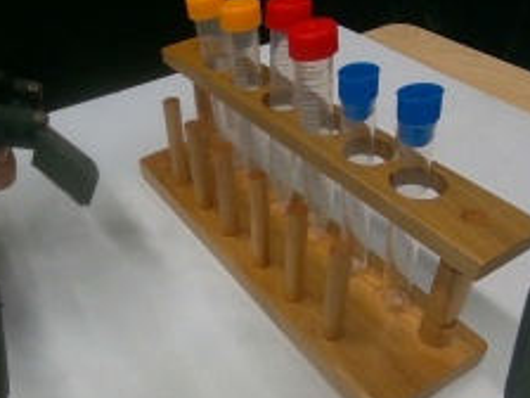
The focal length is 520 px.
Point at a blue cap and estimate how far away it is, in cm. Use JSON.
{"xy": [358, 74], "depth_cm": 20.3}
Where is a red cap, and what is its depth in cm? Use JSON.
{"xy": [313, 34], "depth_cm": 20.9}
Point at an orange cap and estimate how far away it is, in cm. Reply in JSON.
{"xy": [240, 17], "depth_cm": 25.6}
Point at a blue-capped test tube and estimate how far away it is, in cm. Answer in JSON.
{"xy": [422, 95], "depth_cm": 18.6}
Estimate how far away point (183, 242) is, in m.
0.33
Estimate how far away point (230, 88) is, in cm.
28.1
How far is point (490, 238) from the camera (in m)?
0.18
